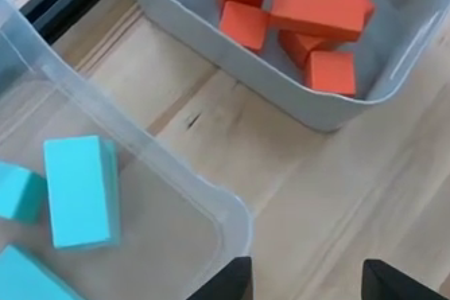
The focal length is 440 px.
**Question:** Estimate the straight-line distance from the gripper tips to the light blue block @ x=33, y=293. In millimeters, please.
**Answer:** 216 mm in a straight line.

**Question:** Advance the TCP 100 mm along its approach direction: would it remain short of the orange bar @ x=318, y=8? Return a boolean.
**Answer:** true

**Question:** Need depth of the orange cube @ x=329, y=73 from the camera. In millimeters, please.
**Answer:** Approximately 290 mm.

**Question:** how far left right up down to get on the orange cube @ x=329, y=73
In millimeters, please.
**Answer:** You'd go 22 mm to the right and 39 mm up.

